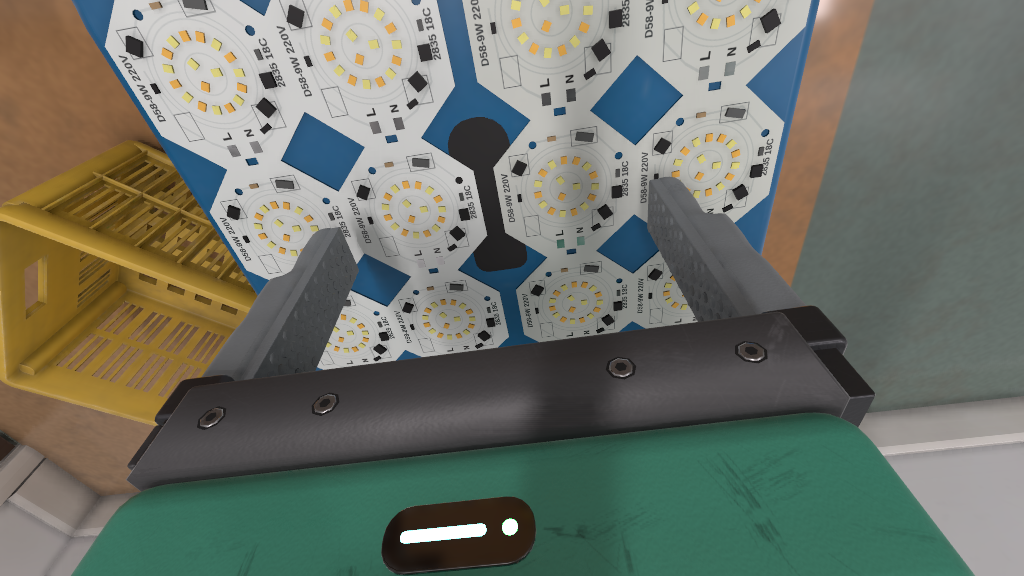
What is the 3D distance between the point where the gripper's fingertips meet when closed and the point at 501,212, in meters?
0.027

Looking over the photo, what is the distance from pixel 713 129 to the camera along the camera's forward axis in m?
0.168

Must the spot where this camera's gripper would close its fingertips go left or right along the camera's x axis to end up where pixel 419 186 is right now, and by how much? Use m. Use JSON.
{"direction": "left", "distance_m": 0.031}

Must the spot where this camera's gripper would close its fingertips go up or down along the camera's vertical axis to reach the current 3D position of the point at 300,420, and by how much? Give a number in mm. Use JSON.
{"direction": "down", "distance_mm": 45}

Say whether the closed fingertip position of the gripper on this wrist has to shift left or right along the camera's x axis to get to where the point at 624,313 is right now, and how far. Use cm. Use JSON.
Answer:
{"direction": "right", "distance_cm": 6.3}

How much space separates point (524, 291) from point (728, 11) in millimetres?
132

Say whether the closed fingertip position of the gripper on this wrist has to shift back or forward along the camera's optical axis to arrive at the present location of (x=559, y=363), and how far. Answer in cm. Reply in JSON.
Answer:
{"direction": "back", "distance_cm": 8.8}

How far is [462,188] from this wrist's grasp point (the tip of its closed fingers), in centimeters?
2.9

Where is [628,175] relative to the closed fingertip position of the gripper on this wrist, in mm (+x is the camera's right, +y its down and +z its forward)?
(53, -23, 16)

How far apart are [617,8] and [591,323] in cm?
13.8

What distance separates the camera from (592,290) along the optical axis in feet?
0.699

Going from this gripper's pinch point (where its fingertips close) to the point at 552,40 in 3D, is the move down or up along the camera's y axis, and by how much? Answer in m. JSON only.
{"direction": "up", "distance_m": 0.061}

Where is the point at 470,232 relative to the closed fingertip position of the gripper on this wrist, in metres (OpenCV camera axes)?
(-0.012, -0.002, 0.030)

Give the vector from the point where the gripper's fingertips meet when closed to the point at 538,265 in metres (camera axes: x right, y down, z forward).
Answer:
(0.018, 0.012, 0.042)

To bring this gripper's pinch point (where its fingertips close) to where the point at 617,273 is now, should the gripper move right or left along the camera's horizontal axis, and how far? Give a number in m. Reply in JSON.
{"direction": "right", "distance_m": 0.056}

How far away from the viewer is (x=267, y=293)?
0.428ft

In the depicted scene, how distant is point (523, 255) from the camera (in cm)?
20.2

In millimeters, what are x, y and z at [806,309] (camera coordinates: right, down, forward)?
(61, 4, 91)

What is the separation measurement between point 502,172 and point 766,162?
0.106 meters

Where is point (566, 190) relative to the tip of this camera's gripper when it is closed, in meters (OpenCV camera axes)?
(0.029, -0.018, 0.019)
